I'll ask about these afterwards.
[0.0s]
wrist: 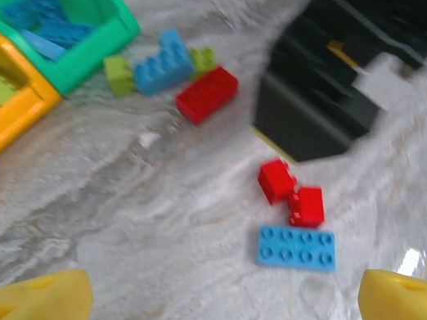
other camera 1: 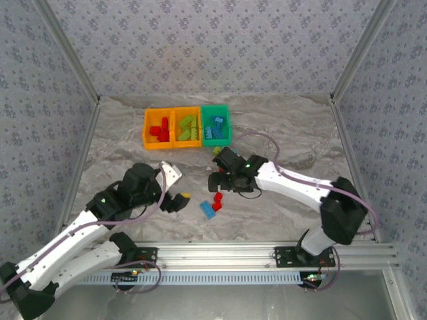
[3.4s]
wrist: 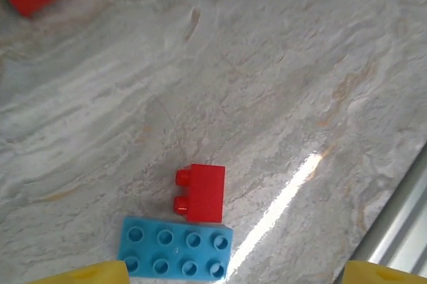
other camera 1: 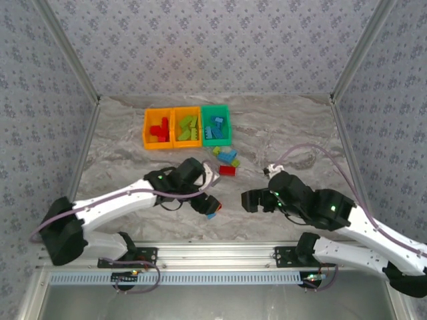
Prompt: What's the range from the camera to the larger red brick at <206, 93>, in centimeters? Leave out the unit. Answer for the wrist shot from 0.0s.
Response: 33.5

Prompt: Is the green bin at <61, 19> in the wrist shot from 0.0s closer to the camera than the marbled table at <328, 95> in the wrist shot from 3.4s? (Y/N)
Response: N

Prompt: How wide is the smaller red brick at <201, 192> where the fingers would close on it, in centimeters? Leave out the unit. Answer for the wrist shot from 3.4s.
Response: 2.2

